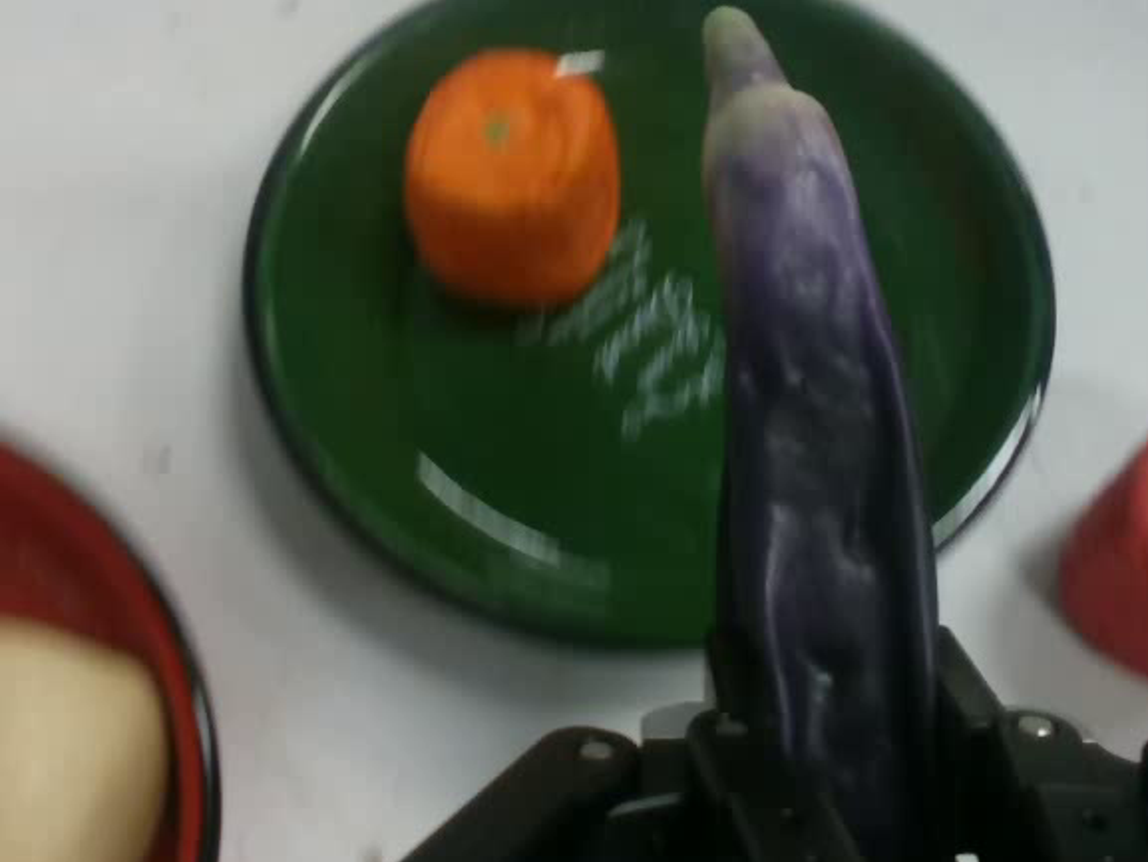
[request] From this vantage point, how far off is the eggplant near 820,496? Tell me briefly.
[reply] Roughly 16.4 centimetres.
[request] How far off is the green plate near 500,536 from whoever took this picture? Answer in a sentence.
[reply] The green plate near 500,536 sits about 33.8 centimetres away.
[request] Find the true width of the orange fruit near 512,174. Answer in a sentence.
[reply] I'd put it at 6.3 centimetres.
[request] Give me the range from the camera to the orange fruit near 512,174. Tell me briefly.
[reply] About 32.5 centimetres from the camera.
